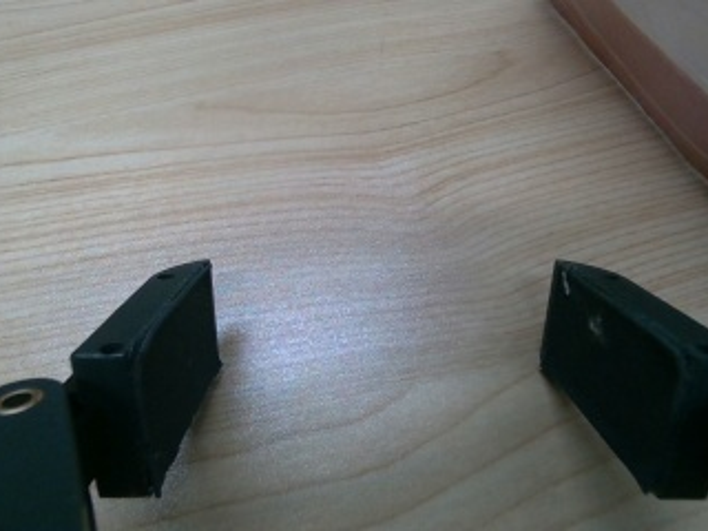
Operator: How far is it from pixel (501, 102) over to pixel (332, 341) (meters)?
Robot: ~0.090 m
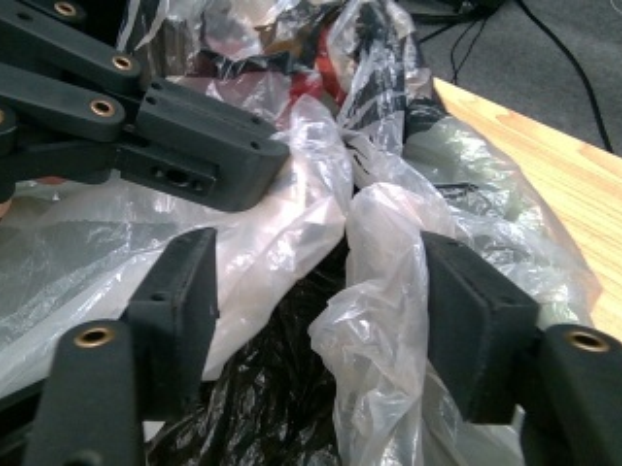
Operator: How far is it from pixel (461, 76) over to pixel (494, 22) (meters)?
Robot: ~0.286 m
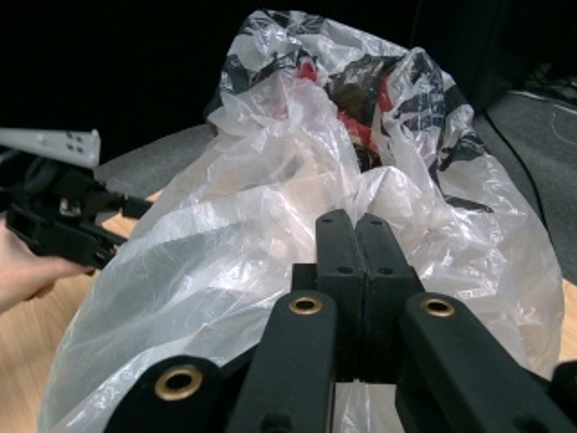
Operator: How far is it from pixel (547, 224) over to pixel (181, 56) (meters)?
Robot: ~1.314 m
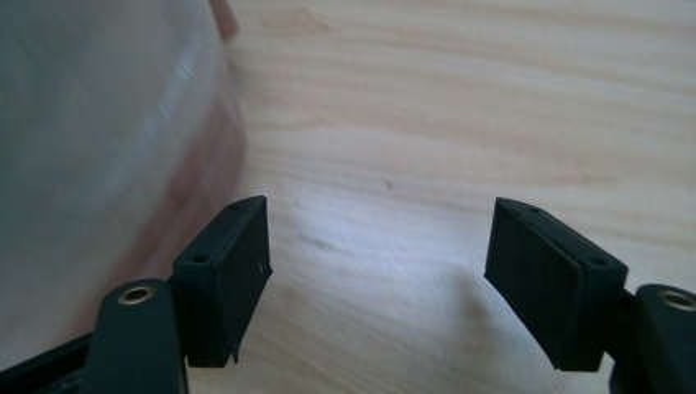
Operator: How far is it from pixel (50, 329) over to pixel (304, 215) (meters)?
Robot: ~0.080 m
